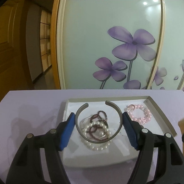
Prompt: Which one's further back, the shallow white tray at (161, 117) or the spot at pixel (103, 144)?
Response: The shallow white tray at (161, 117)

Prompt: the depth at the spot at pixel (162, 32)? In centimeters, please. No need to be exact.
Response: 42 cm

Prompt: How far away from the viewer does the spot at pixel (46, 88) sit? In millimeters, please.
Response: 1779 mm

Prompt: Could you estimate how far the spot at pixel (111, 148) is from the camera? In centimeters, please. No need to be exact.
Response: 16 cm

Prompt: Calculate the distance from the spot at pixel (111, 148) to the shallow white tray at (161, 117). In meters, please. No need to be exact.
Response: 0.19 m

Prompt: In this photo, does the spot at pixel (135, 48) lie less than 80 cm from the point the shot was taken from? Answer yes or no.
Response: Yes

